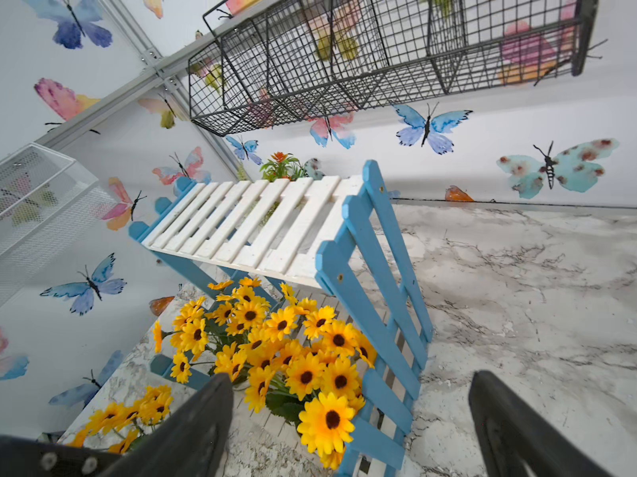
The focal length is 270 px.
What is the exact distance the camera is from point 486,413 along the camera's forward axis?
3.29 inches

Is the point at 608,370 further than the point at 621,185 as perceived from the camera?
No

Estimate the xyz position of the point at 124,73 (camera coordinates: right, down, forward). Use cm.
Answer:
(-45.2, -36.4, 67.9)

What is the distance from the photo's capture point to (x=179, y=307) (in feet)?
2.372

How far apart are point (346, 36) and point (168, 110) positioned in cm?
55.8

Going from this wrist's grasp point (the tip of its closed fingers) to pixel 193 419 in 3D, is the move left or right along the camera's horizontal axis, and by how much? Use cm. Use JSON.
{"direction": "left", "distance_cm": 4.5}

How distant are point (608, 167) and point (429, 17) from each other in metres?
0.336

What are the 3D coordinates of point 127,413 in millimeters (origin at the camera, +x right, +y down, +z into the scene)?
(-233, 202, 356)

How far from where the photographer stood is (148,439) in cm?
7.1

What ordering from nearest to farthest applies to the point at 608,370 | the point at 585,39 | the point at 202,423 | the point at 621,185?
the point at 202,423
the point at 585,39
the point at 608,370
the point at 621,185

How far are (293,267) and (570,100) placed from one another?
0.433m

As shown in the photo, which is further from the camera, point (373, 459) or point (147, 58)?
point (147, 58)

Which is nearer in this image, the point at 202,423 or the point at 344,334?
the point at 202,423

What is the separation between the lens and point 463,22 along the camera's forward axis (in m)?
0.329

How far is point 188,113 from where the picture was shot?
793 mm

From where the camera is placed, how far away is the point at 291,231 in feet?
0.721

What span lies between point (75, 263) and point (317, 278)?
29.05 inches

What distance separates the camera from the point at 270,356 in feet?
0.974

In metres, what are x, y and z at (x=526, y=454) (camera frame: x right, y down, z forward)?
(0.054, 0.052, 0.064)

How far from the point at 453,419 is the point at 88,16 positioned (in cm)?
97.5

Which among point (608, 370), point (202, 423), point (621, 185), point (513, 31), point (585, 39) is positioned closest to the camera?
point (202, 423)

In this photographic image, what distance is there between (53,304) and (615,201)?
1.099 meters

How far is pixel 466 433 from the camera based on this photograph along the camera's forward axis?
30.0 centimetres

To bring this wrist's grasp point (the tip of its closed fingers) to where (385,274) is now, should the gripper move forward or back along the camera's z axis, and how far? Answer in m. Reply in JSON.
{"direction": "forward", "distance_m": 0.140}

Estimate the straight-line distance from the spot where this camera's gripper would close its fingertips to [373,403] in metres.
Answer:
0.178

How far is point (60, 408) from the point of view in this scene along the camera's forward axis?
2.193 ft

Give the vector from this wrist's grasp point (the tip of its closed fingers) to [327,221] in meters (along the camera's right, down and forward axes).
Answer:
(-0.002, -0.062, 0.111)
